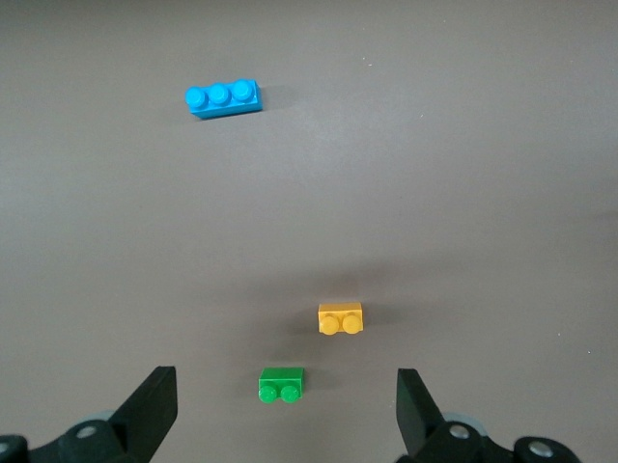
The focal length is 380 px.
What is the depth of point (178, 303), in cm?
57.9
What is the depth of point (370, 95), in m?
0.52
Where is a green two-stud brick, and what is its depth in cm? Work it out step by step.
Location: (282, 385)
Edge pixels: (258, 386), (303, 384)
Apparent size = sqrt((303 - 258)^2 + (386 - 384)^2) = 45 px
Real size ≈ 6.7 cm
Depth = focal length * real size / apparent size = 380 * 6.7 / 45 = 56.6 cm
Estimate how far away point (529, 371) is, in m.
0.57
